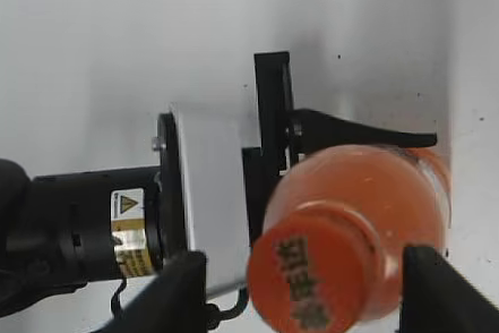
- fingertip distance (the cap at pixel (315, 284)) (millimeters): 2
